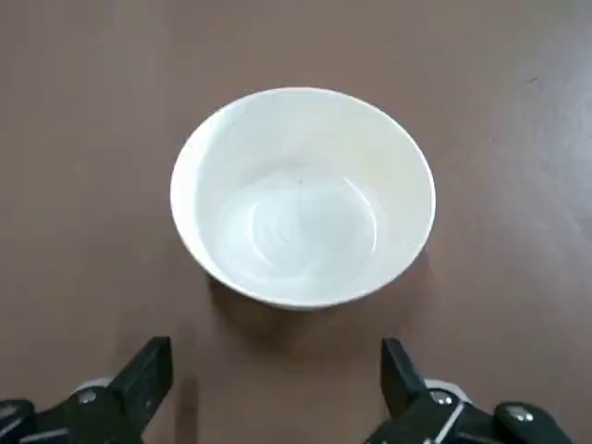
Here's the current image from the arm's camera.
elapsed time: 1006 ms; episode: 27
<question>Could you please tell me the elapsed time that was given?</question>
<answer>1006 ms</answer>
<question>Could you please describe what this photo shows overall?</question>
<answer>An empty white bowl sits on a smooth brown surface, seen from above at an angle. Two black gripper fingers with metal screws reach in from the bottom corners of the photo.</answer>
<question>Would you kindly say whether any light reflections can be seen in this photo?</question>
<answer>Yes, there are bright reflections on the shiny inner surface of the object in the middle.</answer>
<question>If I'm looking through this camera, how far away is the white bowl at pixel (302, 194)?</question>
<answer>about 199 mm</answer>
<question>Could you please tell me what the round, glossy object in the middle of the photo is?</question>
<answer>It is a white bowl.</answer>
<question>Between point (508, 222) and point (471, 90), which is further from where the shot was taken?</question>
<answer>point (471, 90)</answer>
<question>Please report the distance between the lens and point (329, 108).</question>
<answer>about 185 mm</answer>
